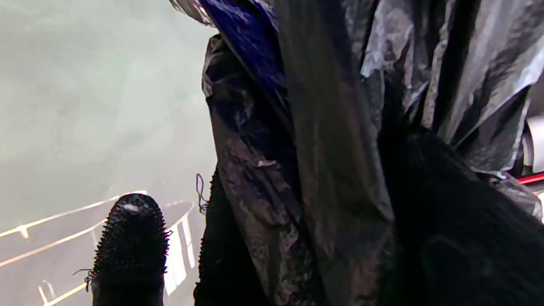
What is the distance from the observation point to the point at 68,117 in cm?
54.8

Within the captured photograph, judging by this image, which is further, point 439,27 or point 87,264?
point 87,264

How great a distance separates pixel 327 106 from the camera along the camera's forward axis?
2.78 inches

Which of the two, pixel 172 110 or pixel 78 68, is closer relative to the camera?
pixel 78 68

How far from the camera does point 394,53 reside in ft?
0.269

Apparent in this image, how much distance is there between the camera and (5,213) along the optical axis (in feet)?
1.636

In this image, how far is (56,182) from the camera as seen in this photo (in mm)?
542

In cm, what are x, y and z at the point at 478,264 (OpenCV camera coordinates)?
(3.4, 1.9, 5.8)

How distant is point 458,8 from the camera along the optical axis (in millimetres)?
79

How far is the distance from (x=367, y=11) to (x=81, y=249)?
2.000 feet

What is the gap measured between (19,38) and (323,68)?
0.547 meters

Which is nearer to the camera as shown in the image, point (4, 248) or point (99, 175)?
point (4, 248)

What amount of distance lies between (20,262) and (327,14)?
591 millimetres

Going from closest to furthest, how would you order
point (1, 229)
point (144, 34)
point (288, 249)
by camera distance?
point (288, 249) < point (1, 229) < point (144, 34)

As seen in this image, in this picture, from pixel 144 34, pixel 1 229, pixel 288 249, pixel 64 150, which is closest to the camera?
pixel 288 249

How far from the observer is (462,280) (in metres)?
0.058

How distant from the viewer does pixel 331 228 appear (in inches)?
2.81

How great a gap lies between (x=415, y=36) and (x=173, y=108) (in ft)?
2.114

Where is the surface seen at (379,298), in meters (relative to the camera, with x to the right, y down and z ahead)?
(0.020, 0.027, 0.066)

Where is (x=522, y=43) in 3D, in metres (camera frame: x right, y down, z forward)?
(0.056, -0.024, 0.080)

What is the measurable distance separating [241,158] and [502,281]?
5.5cm

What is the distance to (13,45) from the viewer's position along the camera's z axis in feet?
1.607
